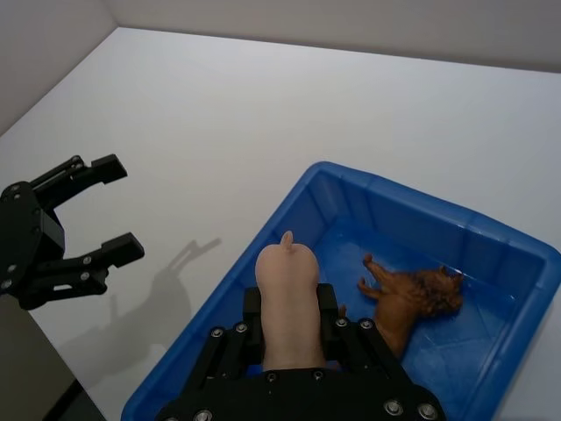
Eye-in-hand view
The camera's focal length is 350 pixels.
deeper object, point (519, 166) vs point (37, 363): Point (37, 363)
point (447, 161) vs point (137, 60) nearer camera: Point (447, 161)
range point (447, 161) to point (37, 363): 47.6 inches
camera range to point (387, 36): 16.5 inches
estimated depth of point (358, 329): 5.8 inches
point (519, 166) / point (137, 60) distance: 26.0 inches
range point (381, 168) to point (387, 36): 7.4 inches
